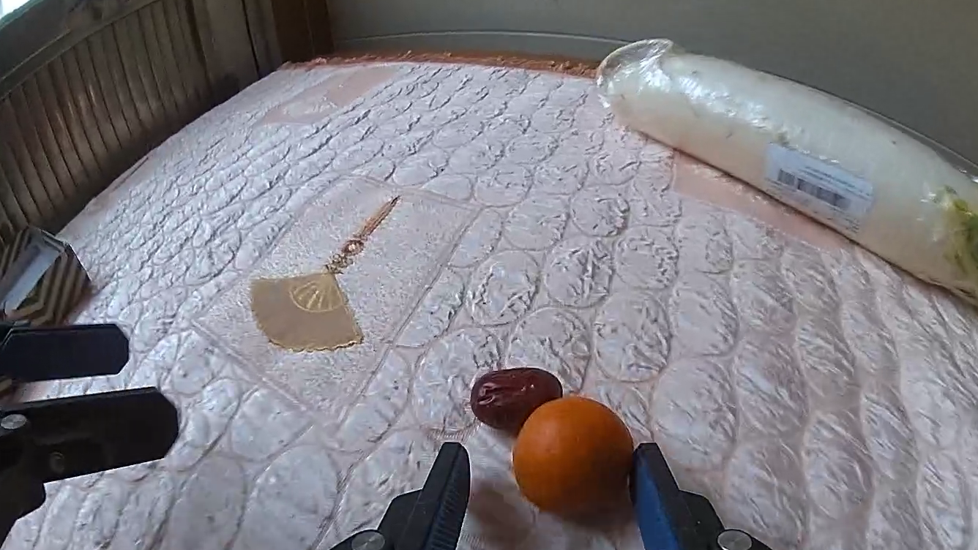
Is the orange's width bigger than 19 mm?
1: Yes
2: No

1

